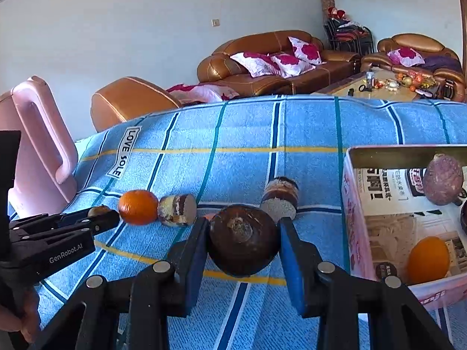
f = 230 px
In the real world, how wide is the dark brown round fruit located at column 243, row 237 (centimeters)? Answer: Around 3.5 cm
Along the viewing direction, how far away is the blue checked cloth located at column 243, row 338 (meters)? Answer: Around 0.119 m
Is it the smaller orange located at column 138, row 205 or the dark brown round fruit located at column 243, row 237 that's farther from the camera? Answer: The smaller orange
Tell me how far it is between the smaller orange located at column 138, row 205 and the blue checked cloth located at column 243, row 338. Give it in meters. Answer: Around 0.156 m
